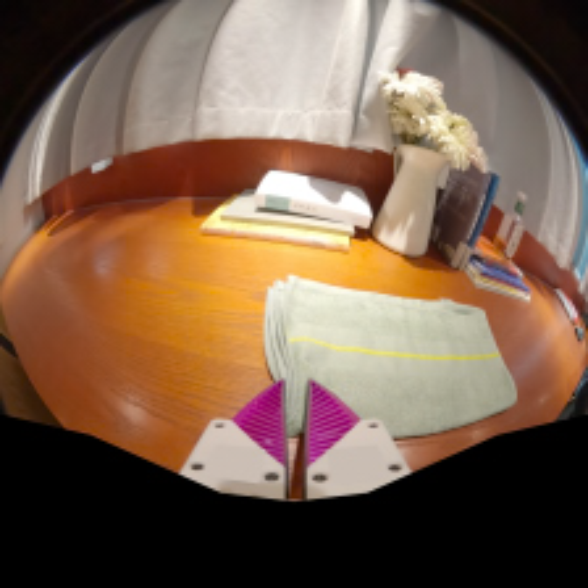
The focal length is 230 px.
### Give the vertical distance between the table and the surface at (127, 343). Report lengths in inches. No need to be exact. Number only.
0

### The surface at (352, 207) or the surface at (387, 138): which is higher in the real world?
surface at (387, 138)

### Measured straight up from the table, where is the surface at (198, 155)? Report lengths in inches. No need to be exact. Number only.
5

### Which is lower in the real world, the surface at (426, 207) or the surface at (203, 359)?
surface at (203, 359)

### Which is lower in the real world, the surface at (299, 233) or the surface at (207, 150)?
surface at (299, 233)

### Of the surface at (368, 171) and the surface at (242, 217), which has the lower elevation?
surface at (242, 217)

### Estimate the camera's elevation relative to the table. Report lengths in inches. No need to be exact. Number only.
8

